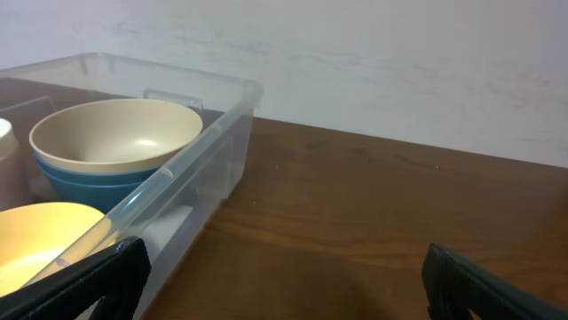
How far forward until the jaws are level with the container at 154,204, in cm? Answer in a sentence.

Along where the gripper points, the separation between its tips and the container at 154,204 is 8.4 centimeters.

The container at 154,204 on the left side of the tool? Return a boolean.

True

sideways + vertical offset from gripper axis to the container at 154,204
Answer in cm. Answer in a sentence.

To center the container at 154,204 on the tool axis, the gripper moves 8.2 centimeters to the left and 3.2 centimeters down.

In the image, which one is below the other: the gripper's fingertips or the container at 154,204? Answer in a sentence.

The gripper's fingertips appear below the container at 154,204 in the image.

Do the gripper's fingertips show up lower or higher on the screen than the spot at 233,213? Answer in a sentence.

The gripper's fingertips are lower in the picture.

